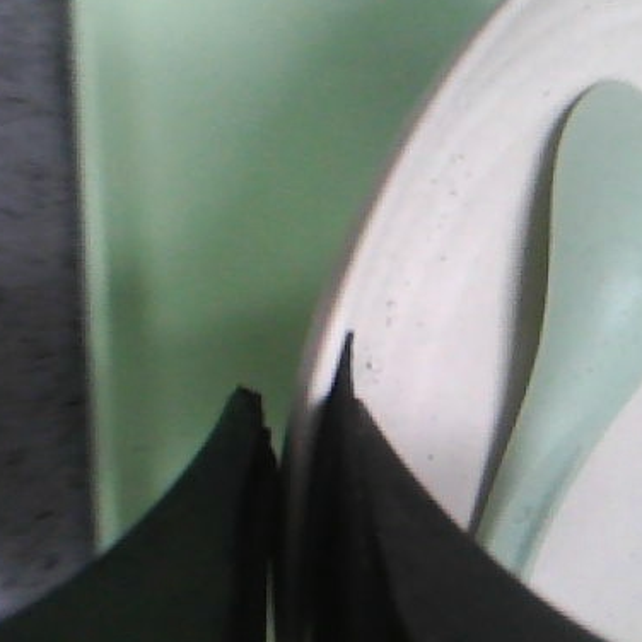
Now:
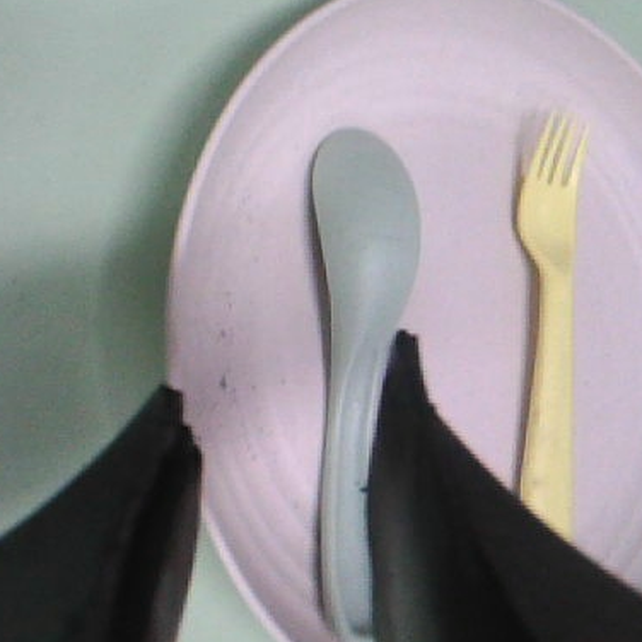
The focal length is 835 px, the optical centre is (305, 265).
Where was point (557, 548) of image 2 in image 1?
on the gripper
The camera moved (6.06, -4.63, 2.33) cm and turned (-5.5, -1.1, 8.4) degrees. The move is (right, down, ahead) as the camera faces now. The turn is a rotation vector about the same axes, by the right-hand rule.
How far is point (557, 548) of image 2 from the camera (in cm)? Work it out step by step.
Match in image 1: it moves with the camera, so can't triangulate
Depth by eye ≈ 8.3 cm
